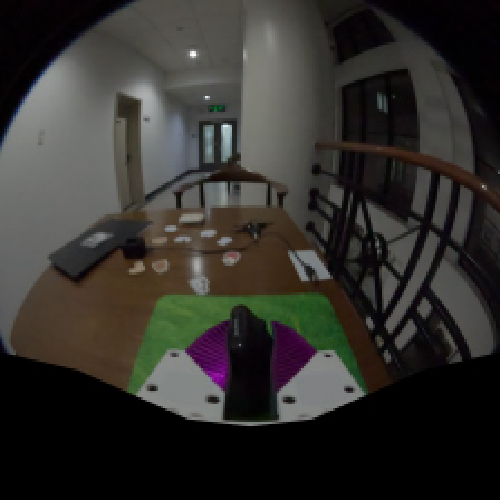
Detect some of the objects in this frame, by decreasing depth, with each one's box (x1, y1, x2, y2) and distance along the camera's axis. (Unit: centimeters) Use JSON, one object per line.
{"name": "wooden chair", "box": [174, 154, 288, 208], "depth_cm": 119.7}
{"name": "white sticker", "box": [80, 232, 114, 248], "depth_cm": 42.2}
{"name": "white paper sheet", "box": [288, 250, 333, 281], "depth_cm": 38.6}
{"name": "small black box", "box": [121, 237, 147, 259], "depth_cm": 35.6}
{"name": "black cable", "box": [261, 232, 319, 283], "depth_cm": 32.8}
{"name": "white sticker", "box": [190, 277, 210, 295], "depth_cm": 30.2}
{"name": "green mat", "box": [127, 295, 366, 395], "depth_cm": 23.6}

